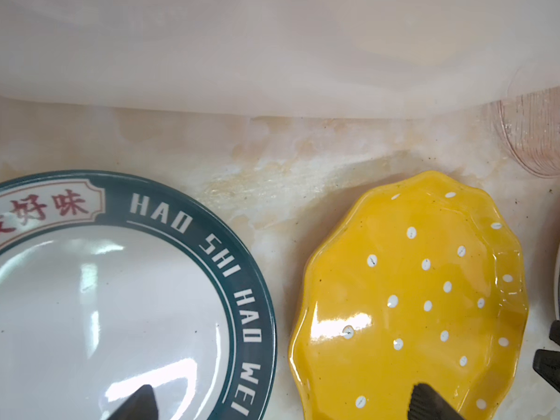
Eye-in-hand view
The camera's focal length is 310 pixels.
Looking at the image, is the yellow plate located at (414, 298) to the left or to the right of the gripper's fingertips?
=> right
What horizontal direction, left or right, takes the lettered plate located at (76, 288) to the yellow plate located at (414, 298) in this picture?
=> right
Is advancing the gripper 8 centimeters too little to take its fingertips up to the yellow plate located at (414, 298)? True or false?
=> true
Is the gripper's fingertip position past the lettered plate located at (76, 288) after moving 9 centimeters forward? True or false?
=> true
